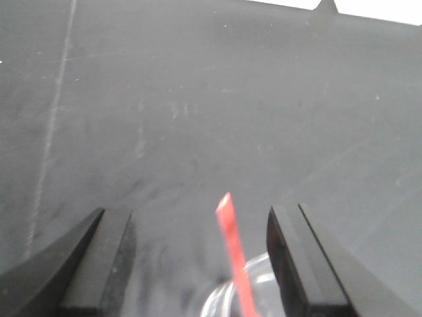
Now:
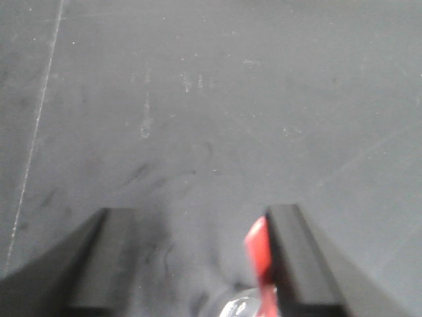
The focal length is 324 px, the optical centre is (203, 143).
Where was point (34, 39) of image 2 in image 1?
[43, 77]
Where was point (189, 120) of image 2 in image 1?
[177, 141]
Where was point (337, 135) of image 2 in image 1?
[303, 150]
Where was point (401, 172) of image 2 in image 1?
[360, 181]
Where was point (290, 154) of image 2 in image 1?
[264, 168]
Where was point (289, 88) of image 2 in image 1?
[261, 112]
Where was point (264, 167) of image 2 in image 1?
[241, 179]
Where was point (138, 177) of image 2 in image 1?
[134, 191]
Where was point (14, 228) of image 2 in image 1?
[31, 236]
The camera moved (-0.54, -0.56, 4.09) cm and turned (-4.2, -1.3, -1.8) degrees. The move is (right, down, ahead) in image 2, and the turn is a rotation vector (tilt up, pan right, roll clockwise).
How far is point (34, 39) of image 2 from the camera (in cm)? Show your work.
In image 1: (43, 77)
Lens distortion: small
Without the rotation = (43, 77) rotated by (4.2, 1.3, 1.8) degrees = (52, 48)
Shift in x = 52 − 34 = 18 px
Pixels from centre = 52 − 203 = -151 px
Depth = (focal length × move right − pixels from centre × move ahead) / shift = (324 × (-0.54) − (-151) × 4.09) / 18 = (-174.96 − (-617.59)) / 18 = 442.63 / 18 = 24.6 cm
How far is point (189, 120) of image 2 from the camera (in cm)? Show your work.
In image 1: (177, 141)
Lens distortion: small
Without the rotation = (177, 141) rotated by (4.2, 1.3, 1.8) degrees = (185, 117)
Shift in x = 185 − 189 = -4 px, too small to triangulate
Depth by eye ≈ 23.5 cm
